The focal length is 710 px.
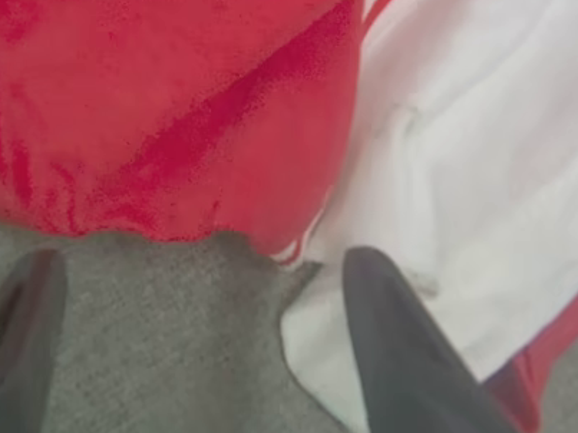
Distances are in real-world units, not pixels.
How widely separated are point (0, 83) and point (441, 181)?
81mm

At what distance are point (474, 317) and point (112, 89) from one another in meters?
0.079

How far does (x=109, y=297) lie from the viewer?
12.5 cm

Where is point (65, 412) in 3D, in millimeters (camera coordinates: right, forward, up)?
(-38, 118, -34)

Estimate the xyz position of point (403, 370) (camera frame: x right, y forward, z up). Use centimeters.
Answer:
(1.3, 8.3, -1.8)

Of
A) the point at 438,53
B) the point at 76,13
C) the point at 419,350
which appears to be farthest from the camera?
the point at 438,53

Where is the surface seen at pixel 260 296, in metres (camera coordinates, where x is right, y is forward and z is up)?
(-0.006, 0.139, -0.016)

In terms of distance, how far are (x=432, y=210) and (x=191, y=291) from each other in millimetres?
48

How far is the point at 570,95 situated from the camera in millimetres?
144

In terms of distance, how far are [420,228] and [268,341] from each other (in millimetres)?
37

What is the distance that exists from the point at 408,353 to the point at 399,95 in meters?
0.066

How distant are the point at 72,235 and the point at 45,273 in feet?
0.072

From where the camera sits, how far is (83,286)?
0.405 feet

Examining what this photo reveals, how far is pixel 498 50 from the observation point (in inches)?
5.56

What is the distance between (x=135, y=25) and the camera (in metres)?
0.115

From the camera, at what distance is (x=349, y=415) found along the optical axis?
0.451ft

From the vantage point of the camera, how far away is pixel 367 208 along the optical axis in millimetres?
130

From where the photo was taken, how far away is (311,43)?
0.125m

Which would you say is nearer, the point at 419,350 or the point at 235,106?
the point at 419,350

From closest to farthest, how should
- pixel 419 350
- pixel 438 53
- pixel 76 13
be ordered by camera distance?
pixel 419 350 < pixel 76 13 < pixel 438 53

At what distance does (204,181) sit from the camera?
0.382 feet

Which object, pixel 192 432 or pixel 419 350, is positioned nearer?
pixel 419 350
